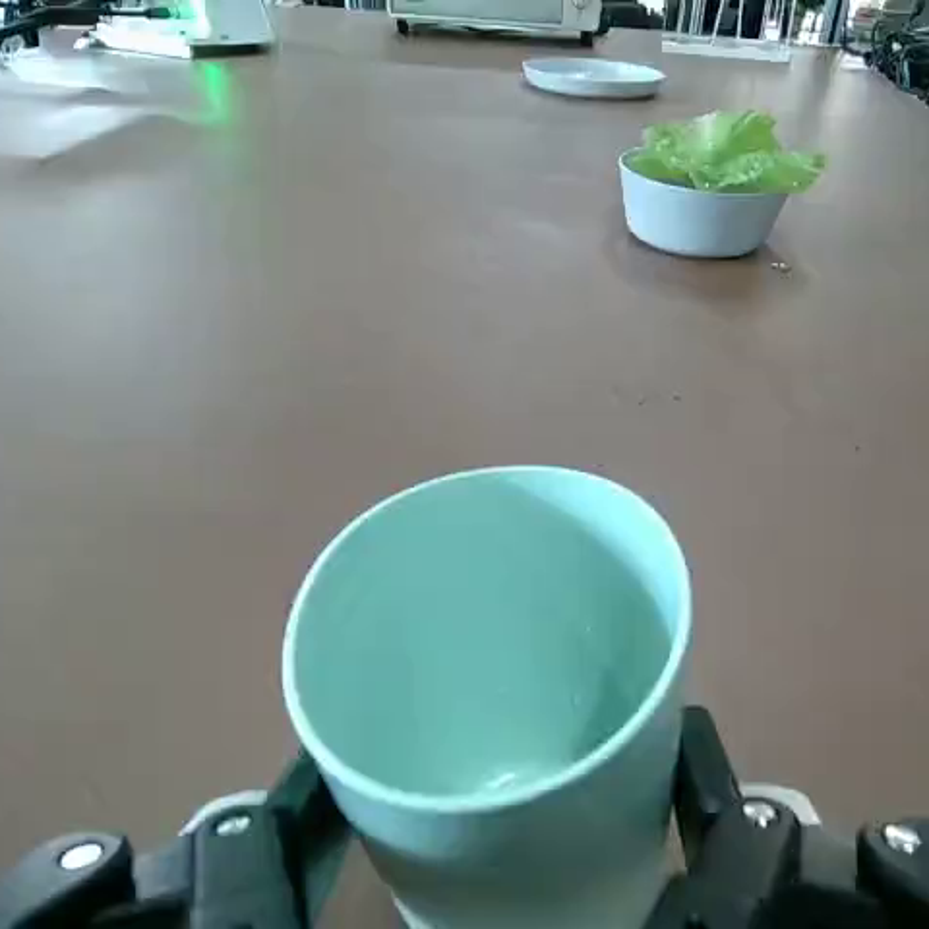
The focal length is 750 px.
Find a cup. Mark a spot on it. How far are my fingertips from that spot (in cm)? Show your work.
Where the fingertips would meet: at (522, 730), depth ≈ 15.6 cm
Cup: at (490, 629), depth ≈ 16.2 cm
Forward = object depth - fingertip depth = 16.2 - 15.6 = 0.6 cm
Right of the fingertips ≈ -0.7 cm
Down from the fingertips ≈ -2.0 cm
Distance = √(forward² + right² + down²) = √(0.6² + (-0.7)² + (-2.0)²) = 2.2 cm
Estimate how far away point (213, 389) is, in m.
0.328
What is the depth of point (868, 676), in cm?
22.5
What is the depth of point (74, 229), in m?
0.469
